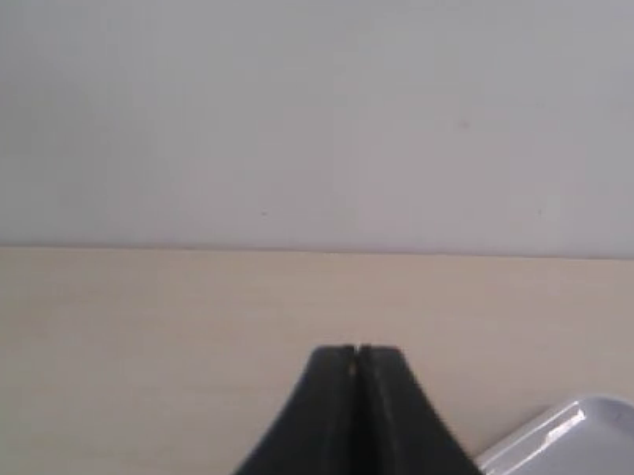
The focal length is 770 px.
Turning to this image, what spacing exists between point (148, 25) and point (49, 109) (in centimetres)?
11.1

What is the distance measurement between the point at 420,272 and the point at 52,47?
0.353m

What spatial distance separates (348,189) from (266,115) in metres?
0.097

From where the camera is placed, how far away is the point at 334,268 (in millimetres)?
681

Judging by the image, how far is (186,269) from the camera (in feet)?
2.197

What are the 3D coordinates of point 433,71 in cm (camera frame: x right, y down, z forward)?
(9.6, -13.7, 62.7)

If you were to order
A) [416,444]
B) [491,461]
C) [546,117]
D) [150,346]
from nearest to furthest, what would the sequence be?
[416,444]
[491,461]
[150,346]
[546,117]

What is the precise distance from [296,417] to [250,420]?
40.8 cm

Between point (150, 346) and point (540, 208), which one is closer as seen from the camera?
point (150, 346)

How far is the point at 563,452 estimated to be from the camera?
0.470 m

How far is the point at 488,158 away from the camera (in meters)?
0.664

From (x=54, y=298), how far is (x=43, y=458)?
189 mm

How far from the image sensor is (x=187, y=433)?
478mm

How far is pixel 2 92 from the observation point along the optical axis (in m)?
0.636

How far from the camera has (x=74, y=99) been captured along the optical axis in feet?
2.095

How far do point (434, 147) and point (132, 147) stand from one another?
0.256 metres

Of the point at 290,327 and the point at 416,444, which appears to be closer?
the point at 416,444

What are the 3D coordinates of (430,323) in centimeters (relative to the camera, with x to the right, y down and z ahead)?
(8.8, 6.6, 59.9)

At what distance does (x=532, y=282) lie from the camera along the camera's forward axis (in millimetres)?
667

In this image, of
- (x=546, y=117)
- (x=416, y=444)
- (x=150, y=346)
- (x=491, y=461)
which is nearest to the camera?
(x=416, y=444)

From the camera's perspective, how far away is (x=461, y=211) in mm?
689

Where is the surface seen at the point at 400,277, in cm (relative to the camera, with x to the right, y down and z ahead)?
(7.2, 3.5, 66.9)

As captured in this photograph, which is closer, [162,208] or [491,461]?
[491,461]
